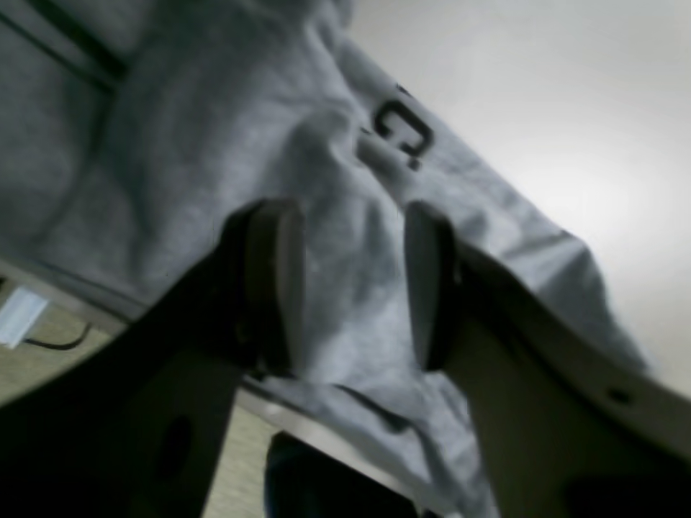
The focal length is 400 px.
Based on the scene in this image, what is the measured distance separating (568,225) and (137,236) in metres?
0.26

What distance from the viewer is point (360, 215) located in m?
0.19

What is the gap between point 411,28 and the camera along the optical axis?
205 millimetres

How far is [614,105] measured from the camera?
250mm

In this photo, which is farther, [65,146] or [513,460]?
[65,146]

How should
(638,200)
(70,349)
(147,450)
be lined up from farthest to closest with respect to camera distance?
1. (70,349)
2. (638,200)
3. (147,450)

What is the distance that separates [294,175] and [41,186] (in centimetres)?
11.4

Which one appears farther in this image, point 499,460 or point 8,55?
point 8,55

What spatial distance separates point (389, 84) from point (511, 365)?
175 mm

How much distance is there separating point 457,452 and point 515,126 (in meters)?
0.21

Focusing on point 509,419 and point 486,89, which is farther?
point 486,89

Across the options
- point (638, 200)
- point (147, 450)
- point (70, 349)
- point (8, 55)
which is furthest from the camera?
point (70, 349)

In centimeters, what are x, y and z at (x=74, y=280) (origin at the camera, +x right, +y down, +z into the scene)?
(-12.7, 1.0, 18.7)

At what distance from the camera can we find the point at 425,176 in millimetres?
221

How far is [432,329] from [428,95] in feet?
0.54

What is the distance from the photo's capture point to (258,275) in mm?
85

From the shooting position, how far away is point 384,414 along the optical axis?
0.24m

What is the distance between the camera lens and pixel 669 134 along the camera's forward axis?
268 mm

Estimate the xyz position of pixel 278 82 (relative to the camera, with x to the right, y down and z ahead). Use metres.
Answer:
(-0.031, -0.082, 0.184)

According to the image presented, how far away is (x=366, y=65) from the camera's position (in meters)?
0.20

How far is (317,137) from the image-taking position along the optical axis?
0.626 feet

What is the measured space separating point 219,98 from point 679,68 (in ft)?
0.98

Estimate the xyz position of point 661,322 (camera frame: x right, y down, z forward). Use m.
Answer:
(0.249, 0.050, 0.304)
